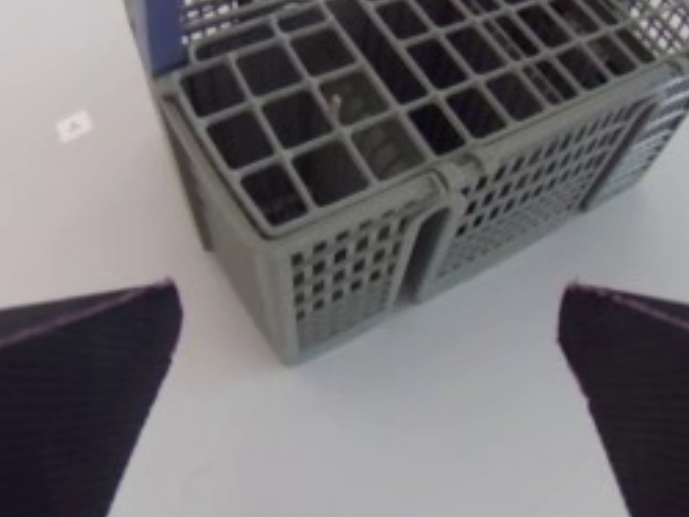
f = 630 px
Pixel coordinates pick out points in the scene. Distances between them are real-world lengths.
The vector from pixel 300,100 to pixel 496,12 has a length of 76mm.
The distance between the lens and pixel 341,440 is 248mm.
Ranking pixel 73,493 and pixel 300,100 by depth, the farther comes out as pixel 300,100.
Relative to the camera, pixel 657,413 sits at a depth of 77mm.
Looking at pixel 81,252 and pixel 496,12, the camera sits closer to pixel 496,12.
